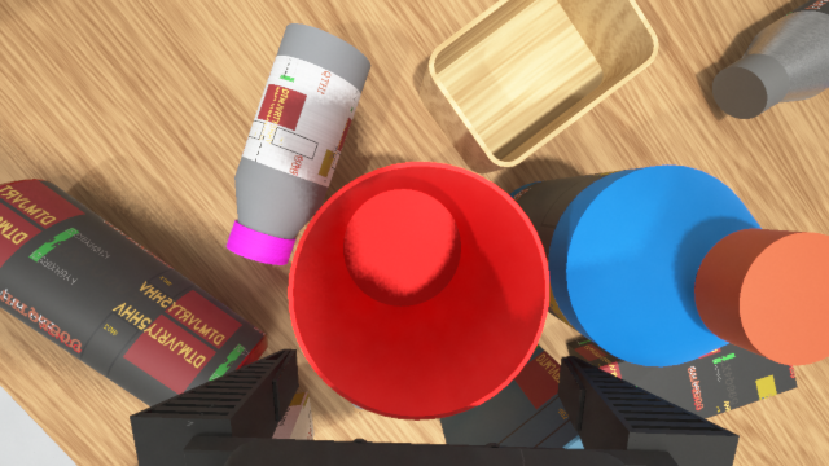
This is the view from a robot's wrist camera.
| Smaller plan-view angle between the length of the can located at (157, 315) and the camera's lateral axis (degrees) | 38 |
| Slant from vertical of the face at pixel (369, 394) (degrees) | 0 |
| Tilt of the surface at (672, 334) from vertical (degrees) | 35 |
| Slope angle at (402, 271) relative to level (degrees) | 0 |
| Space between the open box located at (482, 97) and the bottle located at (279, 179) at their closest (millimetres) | 27 |
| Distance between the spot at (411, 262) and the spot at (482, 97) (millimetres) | 99 |
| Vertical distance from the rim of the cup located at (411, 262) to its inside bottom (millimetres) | 114 |
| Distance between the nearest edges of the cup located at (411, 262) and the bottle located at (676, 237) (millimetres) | 12 |
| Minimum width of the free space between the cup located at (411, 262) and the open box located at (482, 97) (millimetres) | 23 |
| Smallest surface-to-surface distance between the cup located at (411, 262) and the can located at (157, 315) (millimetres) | 46 |
